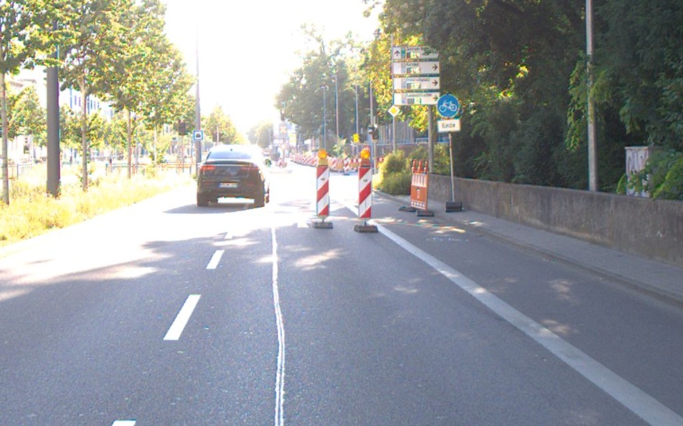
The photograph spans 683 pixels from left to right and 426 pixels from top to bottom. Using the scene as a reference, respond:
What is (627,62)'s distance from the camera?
1757cm

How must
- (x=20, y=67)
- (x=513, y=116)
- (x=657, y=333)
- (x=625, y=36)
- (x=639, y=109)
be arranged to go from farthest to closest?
1. (x=513, y=116)
2. (x=20, y=67)
3. (x=639, y=109)
4. (x=625, y=36)
5. (x=657, y=333)

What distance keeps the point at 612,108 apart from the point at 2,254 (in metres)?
12.6

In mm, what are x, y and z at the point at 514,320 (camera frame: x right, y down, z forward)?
(1634, 970, 11312)

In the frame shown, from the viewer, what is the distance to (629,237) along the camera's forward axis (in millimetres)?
17405

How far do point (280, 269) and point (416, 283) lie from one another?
248 centimetres

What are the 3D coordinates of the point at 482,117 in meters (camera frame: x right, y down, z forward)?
(4.42, -2.86, 37.06)

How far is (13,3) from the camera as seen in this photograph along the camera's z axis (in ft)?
71.9

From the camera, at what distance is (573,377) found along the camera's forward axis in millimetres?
8389

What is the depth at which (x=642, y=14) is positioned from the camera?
1694cm

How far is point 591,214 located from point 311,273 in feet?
19.7

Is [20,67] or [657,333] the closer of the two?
[657,333]

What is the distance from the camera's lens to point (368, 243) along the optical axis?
2113 cm

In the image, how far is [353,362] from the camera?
8.82 meters

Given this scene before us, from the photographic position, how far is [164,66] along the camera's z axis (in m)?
51.8

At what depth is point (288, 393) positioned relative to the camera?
7729 mm

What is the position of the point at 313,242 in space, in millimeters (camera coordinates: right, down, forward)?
(-503, 513, 21171)

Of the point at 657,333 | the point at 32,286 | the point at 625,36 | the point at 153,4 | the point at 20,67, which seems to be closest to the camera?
the point at 657,333

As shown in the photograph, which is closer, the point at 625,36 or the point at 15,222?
the point at 625,36

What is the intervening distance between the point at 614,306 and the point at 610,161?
37.6 feet

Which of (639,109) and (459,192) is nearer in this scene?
(639,109)

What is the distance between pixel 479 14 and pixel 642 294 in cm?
1391

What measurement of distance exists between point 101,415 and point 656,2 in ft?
39.5
